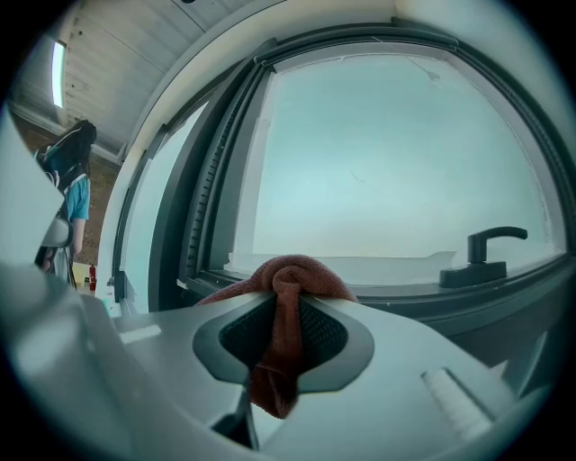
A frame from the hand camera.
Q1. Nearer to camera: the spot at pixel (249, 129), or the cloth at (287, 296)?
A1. cloth at (287, 296)

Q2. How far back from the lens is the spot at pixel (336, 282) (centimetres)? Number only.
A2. 9.1

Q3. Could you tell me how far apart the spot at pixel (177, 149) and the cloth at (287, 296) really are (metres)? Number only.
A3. 0.934

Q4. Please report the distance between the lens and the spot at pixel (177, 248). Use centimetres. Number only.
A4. 19.0

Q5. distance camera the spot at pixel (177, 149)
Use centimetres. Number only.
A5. 58.2

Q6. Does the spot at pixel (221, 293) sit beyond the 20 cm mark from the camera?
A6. no

